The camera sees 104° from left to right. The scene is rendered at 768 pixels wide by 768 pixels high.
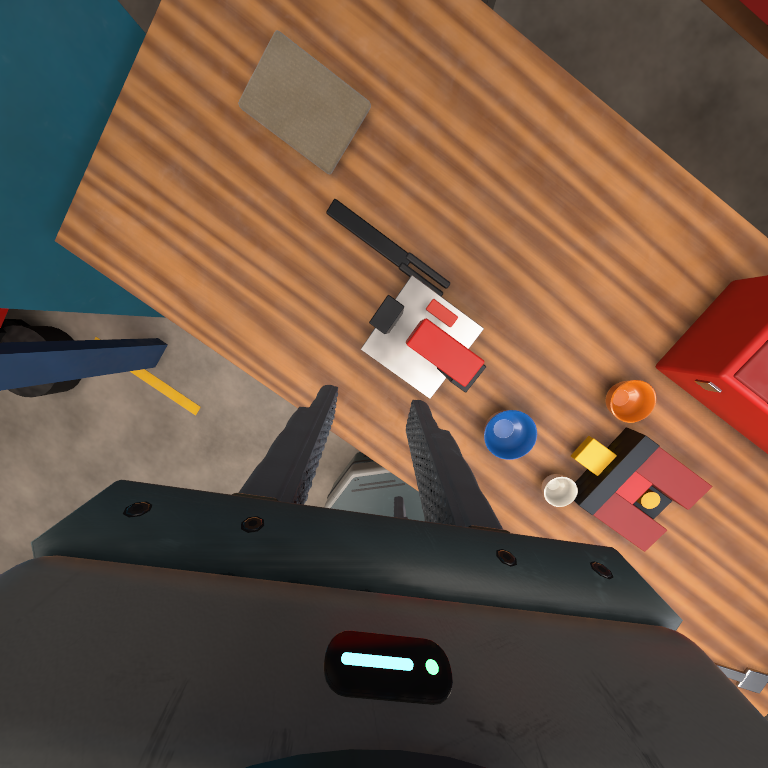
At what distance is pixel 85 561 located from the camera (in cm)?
5.1

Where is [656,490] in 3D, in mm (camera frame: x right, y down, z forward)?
(622, 243, 679)

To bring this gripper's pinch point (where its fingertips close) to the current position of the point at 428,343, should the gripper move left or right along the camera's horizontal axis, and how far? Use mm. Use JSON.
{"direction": "right", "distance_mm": 48}

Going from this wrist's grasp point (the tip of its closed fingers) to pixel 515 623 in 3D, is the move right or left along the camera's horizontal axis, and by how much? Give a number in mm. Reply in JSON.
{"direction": "right", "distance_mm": 32}

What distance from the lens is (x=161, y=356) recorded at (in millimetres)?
1572

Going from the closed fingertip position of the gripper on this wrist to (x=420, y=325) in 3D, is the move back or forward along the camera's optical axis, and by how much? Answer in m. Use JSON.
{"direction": "forward", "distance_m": 0.060}

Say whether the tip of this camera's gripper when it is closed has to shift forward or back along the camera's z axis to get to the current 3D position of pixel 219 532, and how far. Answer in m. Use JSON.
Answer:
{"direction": "back", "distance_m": 0.146}

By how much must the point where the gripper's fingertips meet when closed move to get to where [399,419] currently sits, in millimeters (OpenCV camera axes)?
(44, 65, 480)

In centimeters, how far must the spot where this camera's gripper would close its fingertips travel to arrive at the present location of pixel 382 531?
13.8

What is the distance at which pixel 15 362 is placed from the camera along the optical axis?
3.131ft

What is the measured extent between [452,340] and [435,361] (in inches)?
0.95

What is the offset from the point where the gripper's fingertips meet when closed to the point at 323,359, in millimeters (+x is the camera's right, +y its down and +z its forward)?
(-129, -73, 464)

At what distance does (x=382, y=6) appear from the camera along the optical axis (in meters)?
0.551

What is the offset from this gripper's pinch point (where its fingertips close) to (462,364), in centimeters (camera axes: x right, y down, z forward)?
(7.9, -3.5, 6.4)

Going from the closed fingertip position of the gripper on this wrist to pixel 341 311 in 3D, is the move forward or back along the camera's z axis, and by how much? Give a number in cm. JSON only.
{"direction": "forward", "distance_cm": 44.4}

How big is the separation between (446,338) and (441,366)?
0.026m

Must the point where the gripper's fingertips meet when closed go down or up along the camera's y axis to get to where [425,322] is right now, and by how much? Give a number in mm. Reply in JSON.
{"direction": "up", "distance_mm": 72}

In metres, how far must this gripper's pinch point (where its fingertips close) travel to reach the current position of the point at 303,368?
0.505

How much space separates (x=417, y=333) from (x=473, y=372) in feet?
0.205

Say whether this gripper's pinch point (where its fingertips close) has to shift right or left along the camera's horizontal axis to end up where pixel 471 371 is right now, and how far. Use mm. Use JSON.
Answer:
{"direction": "right", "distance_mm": 88}
